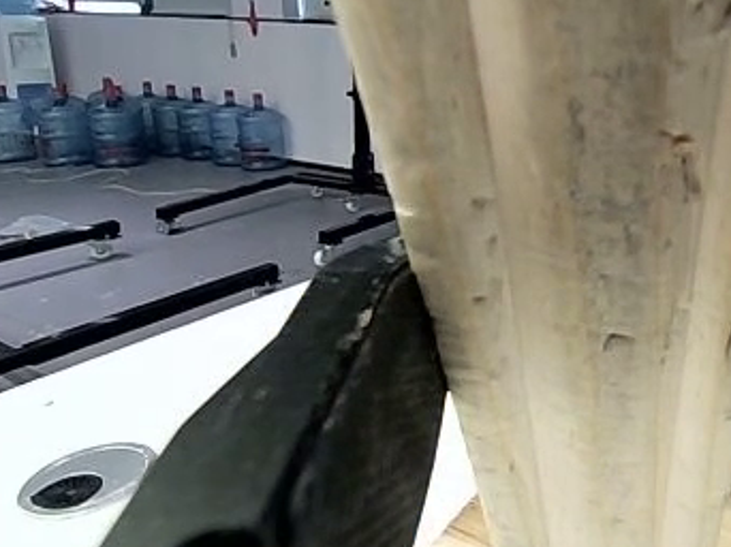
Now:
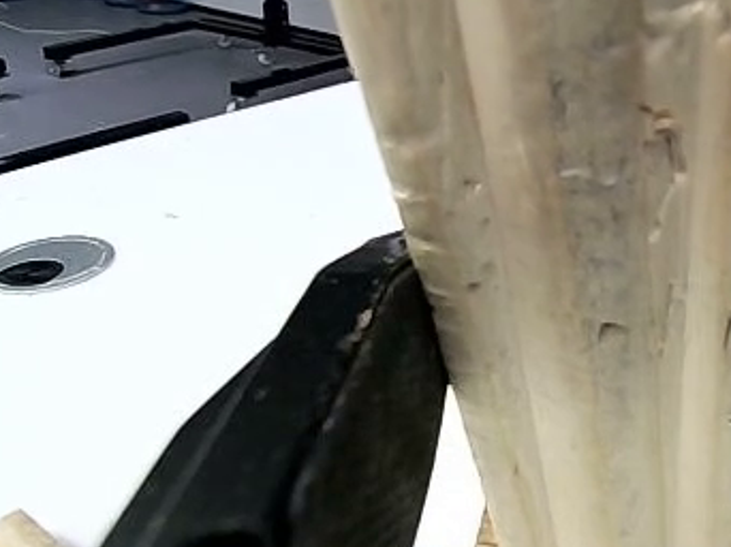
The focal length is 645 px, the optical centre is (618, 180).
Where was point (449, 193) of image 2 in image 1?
moved
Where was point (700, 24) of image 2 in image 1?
moved
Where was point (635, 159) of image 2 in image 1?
moved
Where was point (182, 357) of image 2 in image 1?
out of view
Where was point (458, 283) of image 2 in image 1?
on the gripper
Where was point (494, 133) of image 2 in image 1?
moved
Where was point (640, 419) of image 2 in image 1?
moved
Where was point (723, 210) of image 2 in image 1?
moved
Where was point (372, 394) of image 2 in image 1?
on the gripper
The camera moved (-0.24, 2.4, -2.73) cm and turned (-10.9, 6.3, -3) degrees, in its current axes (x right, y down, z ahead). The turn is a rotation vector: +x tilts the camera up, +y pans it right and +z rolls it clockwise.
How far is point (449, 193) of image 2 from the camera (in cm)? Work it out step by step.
Match in image 1: it moved, so can't triangulate
Estimated depth ≈ 6.5 cm
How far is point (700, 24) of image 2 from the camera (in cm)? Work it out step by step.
Match in image 1: it moved, so can't triangulate
Estimated depth ≈ 5.6 cm
